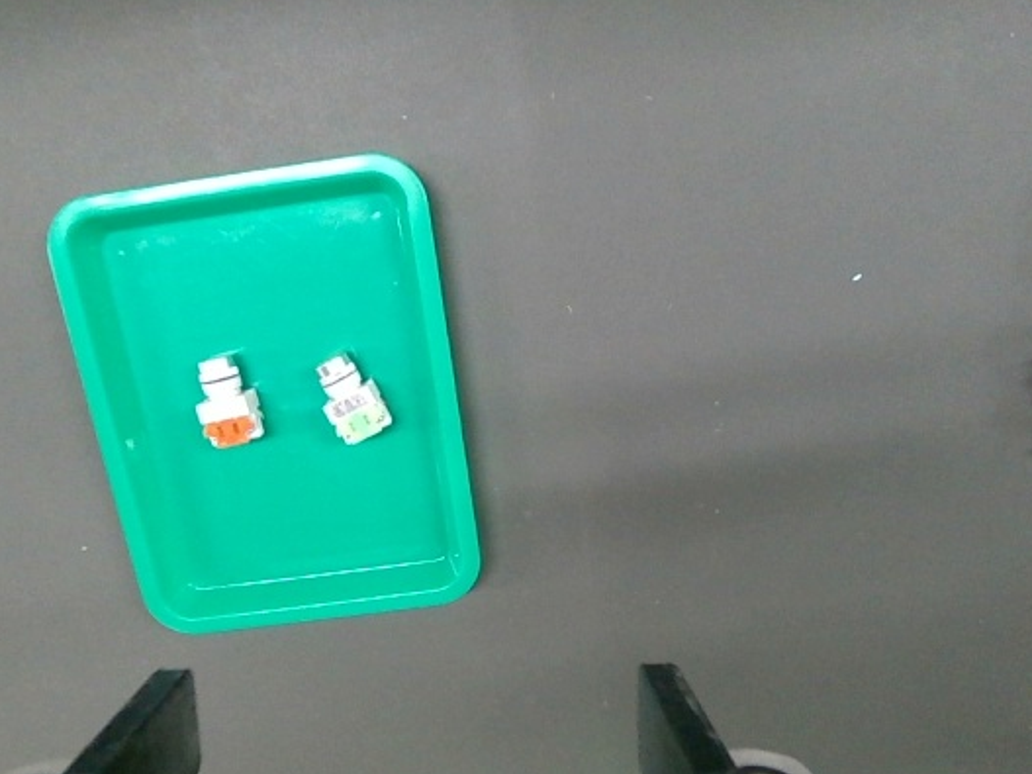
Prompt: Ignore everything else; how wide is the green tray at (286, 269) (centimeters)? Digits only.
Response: 26.4

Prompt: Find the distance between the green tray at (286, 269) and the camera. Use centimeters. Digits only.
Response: 54.7

